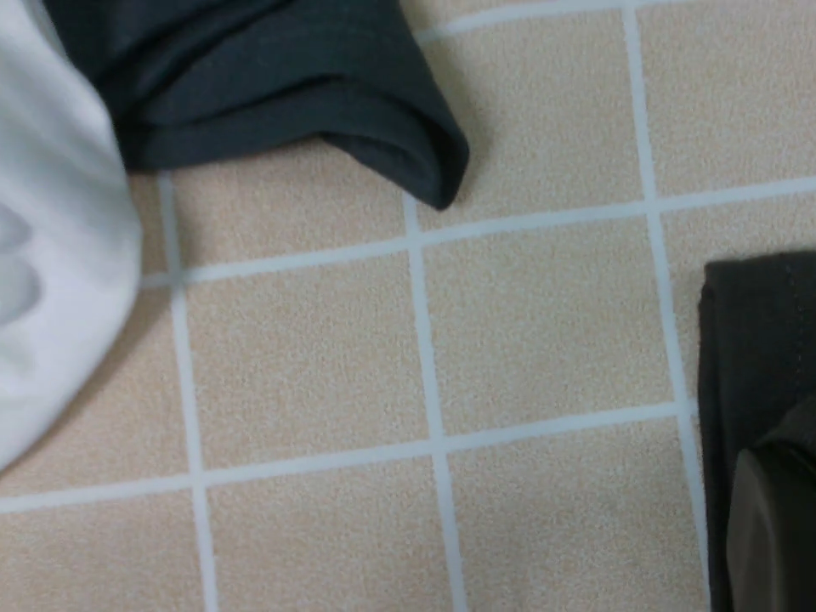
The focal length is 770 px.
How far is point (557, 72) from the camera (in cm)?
14.9
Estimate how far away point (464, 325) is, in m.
0.146
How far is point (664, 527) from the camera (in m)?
0.144
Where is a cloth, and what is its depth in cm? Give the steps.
Location: (228, 77)
Edges: (106, 104), (445, 104)
Size in pixels = 445 - 106 = 339 px
Actual size ≈ 6.4 cm
Depth = focal length * actual size / size in pixels = 770 * 6.4 / 339 = 14.5 cm
